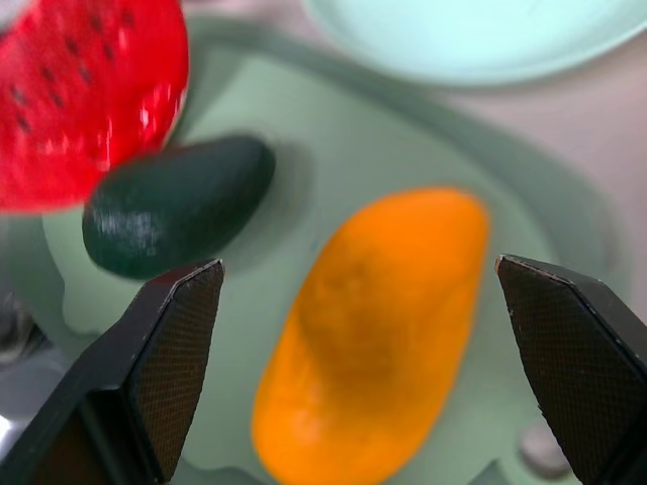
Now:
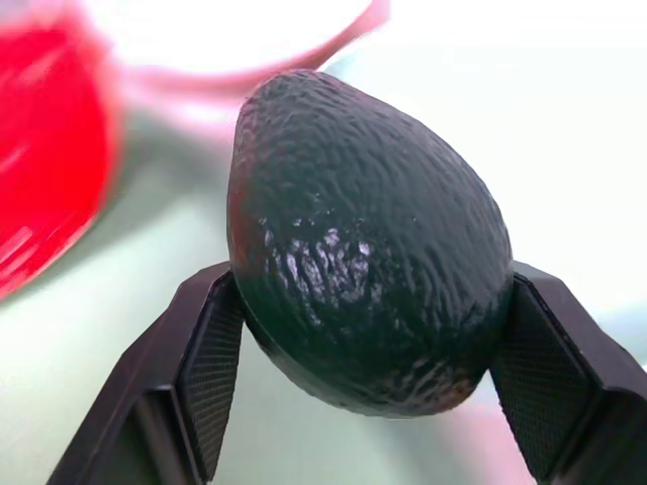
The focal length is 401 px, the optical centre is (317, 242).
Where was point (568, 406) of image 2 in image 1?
on the gripper
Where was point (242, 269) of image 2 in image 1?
on the gripper
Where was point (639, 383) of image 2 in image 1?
on the gripper
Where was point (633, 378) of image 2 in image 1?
on the gripper
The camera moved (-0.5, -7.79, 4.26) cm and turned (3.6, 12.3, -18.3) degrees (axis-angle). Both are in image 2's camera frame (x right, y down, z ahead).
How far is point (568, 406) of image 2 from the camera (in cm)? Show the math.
In image 1: it moves with the camera, so can't triangulate
Estimated depth ≈ 6.2 cm
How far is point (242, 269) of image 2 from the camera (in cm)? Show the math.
In image 1: it moves with the camera, so can't triangulate
Estimated depth ≈ 7.2 cm
